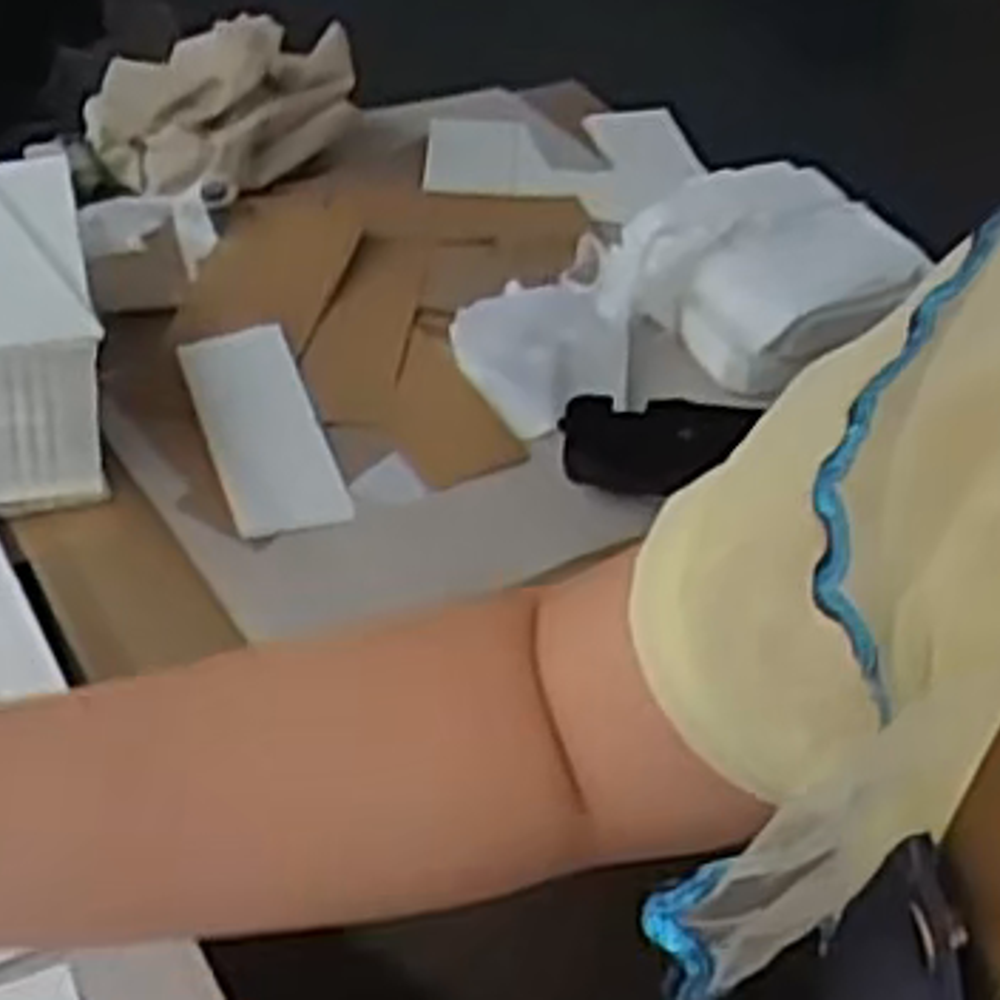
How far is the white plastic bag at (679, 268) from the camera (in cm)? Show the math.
Endpoints: (502, 419), (873, 210)
Actual size ≈ 21.8 cm
Size in the image = √((873 − 502)² + (419 − 210)²) = 426 px
Focal length ≈ 1590 px
Distance = focal length × actual size ÷ size in the image = 1590 × 21.8 ÷ 426 = 81.4 cm
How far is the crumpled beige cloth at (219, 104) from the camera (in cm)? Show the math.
Endpoints: (91, 152), (352, 59)
Actual size ≈ 16.0 cm
Size in the image = √((352 − 91)² + (152 − 59)²) = 277 px
Distance = focal length × actual size ÷ size in the image = 1590 × 16.0 ÷ 277 = 91.8 cm
